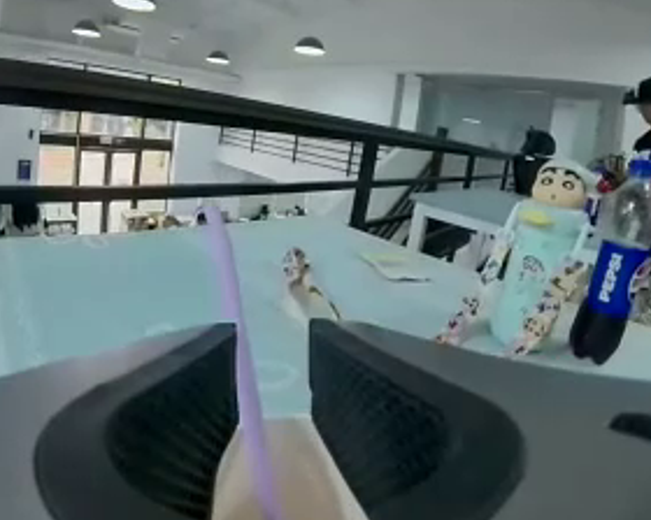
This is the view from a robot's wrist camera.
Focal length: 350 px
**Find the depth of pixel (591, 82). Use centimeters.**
It's about 401.5 centimeters away.

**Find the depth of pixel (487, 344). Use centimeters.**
It's about 39.9 centimeters away.

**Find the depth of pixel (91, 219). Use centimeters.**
It's about 623.0 centimeters away.

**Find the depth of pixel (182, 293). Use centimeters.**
It's about 39.5 centimeters away.

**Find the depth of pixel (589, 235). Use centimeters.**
It's about 33.9 centimeters away.

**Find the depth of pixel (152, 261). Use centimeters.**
It's about 45.5 centimeters away.

